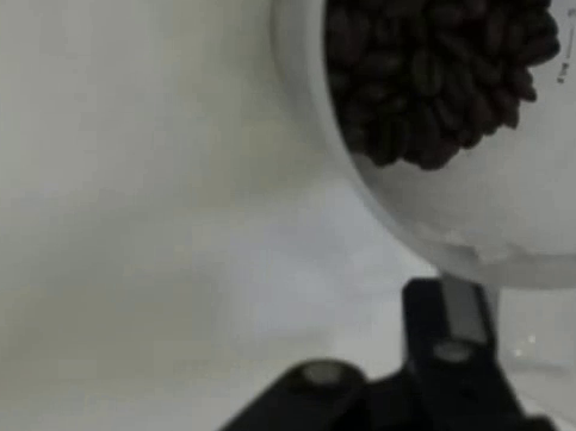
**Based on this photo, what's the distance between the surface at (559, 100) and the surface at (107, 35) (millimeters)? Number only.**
104

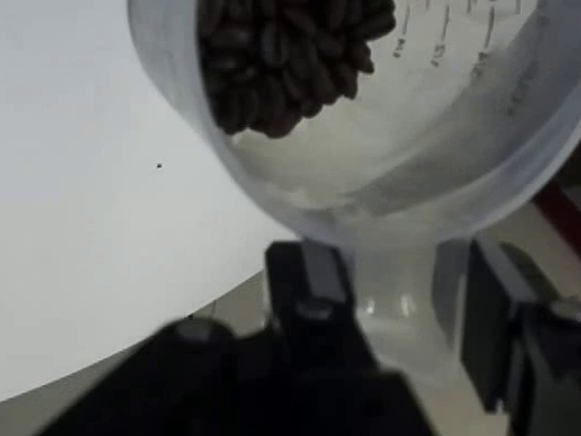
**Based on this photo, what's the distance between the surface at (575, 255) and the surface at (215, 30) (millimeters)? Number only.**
2099

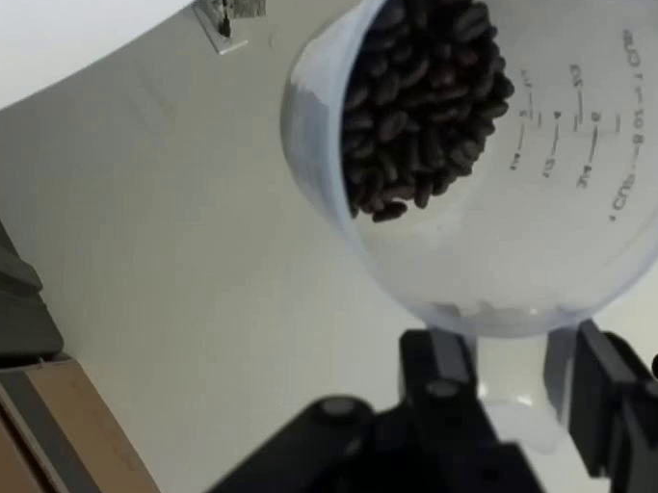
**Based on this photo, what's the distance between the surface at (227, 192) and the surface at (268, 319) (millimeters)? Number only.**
249

